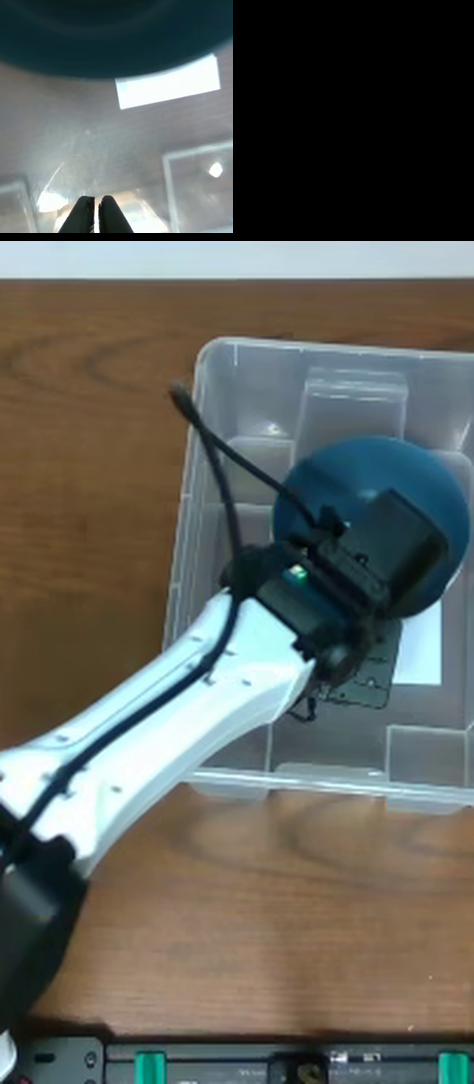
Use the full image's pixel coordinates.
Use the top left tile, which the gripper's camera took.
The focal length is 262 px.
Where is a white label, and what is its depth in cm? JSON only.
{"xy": [169, 85], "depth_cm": 18.2}
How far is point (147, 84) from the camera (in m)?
0.180
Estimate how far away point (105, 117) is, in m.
0.182
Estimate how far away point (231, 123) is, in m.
0.190
